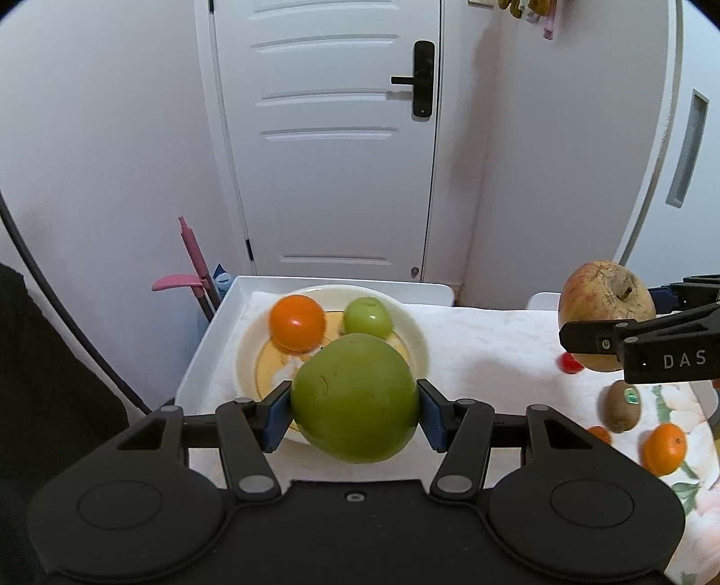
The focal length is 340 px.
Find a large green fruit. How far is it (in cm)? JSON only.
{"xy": [353, 398], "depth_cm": 11.6}
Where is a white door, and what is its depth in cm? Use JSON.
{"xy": [329, 135], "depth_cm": 107.3}
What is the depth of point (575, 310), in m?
0.174
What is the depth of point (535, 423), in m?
0.082
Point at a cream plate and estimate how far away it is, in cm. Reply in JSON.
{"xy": [412, 333], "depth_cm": 35.7}
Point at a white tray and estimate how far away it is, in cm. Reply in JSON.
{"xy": [212, 342], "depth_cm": 34.0}
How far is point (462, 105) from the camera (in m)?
0.943
